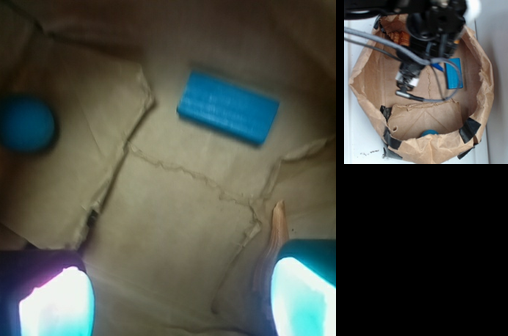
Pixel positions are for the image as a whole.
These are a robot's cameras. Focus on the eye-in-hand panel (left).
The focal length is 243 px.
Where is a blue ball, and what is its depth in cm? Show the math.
Pixel: (24, 123)
Edges: (18, 152), (29, 95)
Size in pixels = sqrt((29 - 18)^2 + (152 - 95)^2) = 58 px
Physical size ≈ 4.3 cm
Distance from the camera = focal length * physical size / size in pixels = 243 * 4.3 / 58 = 18.0 cm
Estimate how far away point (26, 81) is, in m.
0.182
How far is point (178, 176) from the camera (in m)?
0.176
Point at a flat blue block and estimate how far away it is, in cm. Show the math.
Pixel: (227, 106)
Edges: (183, 91), (272, 125)
Size in pixels = sqrt((272 - 183)^2 + (125 - 91)^2) = 95 px
Physical size ≈ 6.3 cm
Distance from the camera = focal length * physical size / size in pixels = 243 * 6.3 / 95 = 16.1 cm
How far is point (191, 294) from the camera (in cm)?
17.3
